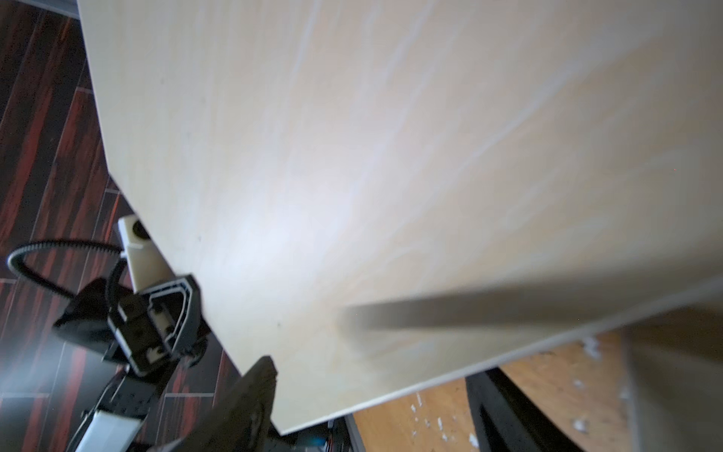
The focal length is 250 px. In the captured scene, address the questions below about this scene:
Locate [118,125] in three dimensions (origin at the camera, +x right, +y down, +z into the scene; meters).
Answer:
(-0.181, -0.069, 0.187)

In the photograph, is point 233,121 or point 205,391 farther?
point 205,391

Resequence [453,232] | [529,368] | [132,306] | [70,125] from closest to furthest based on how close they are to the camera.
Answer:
1. [453,232]
2. [529,368]
3. [132,306]
4. [70,125]

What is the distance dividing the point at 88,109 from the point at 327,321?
3.137 feet

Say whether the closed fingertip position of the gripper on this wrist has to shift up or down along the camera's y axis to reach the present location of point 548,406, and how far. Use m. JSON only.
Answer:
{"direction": "down", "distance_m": 0.025}

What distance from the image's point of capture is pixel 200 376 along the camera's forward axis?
0.690 m

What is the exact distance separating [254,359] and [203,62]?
17.5 cm

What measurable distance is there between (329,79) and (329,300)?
79mm

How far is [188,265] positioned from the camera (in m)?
0.198

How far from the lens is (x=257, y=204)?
0.114 m

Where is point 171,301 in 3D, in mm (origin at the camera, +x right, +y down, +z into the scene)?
(-175, 66, 231)

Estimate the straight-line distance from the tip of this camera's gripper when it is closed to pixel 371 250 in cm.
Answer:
4.4

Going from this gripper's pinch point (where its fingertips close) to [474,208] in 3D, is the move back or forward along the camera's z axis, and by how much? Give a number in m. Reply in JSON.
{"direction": "back", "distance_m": 0.036}

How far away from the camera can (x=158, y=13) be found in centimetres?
11.3

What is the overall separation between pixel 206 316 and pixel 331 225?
0.637 feet

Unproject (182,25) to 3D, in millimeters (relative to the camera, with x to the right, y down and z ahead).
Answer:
(-76, -78, 106)

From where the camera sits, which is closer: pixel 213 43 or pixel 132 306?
pixel 213 43

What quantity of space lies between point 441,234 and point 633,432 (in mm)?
98

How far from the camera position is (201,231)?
161 millimetres

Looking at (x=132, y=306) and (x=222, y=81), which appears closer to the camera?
(x=222, y=81)

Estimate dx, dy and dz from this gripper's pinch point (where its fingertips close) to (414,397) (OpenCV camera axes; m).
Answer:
(0.039, 0.088, 0.122)

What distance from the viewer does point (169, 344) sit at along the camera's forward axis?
0.231m

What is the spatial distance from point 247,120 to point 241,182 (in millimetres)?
28

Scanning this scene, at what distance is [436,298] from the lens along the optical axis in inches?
3.06

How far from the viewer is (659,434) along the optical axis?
0.081 metres

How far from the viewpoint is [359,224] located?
0.272ft

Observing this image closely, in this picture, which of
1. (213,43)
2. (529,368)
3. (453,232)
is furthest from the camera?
(529,368)
